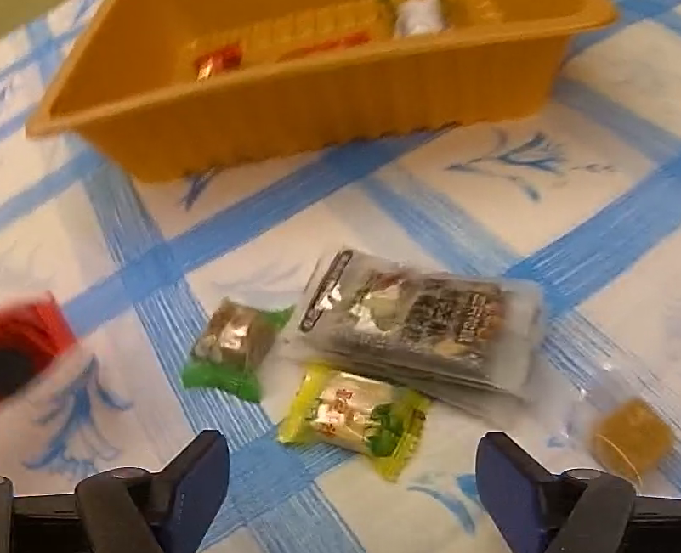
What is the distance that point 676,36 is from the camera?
0.320m

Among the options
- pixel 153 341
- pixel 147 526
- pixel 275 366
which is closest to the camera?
pixel 147 526

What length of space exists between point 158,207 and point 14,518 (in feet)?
0.811

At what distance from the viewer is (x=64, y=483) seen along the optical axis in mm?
215

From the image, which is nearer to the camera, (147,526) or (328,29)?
(147,526)

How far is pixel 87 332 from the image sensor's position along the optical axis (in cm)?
26.4

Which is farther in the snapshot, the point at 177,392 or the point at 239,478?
the point at 177,392

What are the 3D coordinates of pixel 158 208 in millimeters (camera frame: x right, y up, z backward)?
(-91, 34, -310)

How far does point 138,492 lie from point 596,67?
0.313 metres

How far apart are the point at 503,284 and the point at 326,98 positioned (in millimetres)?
122

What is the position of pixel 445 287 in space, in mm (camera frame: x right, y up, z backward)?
(35, -4, -211)

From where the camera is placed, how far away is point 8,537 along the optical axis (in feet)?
0.227

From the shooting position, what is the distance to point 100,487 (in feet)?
0.290

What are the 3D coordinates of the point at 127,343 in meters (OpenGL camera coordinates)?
(-0.089, -0.028, -0.255)

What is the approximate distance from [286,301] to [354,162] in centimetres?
8.5

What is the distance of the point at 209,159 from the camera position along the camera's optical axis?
31.2 centimetres

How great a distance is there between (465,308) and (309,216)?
0.335 ft

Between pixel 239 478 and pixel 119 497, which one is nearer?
pixel 119 497

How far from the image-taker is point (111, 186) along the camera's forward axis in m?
0.333

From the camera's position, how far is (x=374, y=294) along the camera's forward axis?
0.712ft

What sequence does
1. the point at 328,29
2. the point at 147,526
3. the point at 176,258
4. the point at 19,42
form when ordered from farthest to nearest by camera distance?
the point at 19,42
the point at 328,29
the point at 176,258
the point at 147,526

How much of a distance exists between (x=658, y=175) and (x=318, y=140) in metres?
0.160

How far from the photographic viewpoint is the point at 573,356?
0.679 ft
